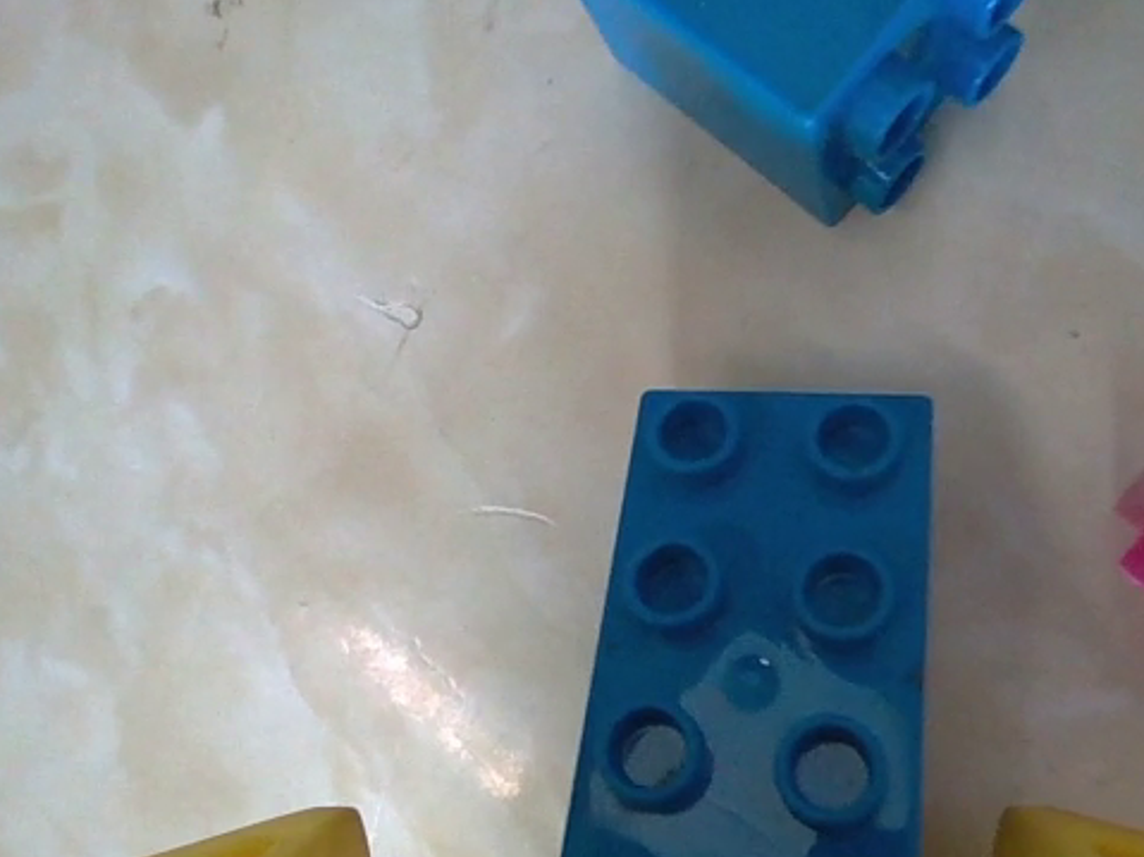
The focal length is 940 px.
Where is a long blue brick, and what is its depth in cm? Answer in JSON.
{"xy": [746, 734], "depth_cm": 8.4}
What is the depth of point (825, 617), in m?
0.09
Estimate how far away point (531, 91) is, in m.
0.13
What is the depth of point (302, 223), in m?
0.13
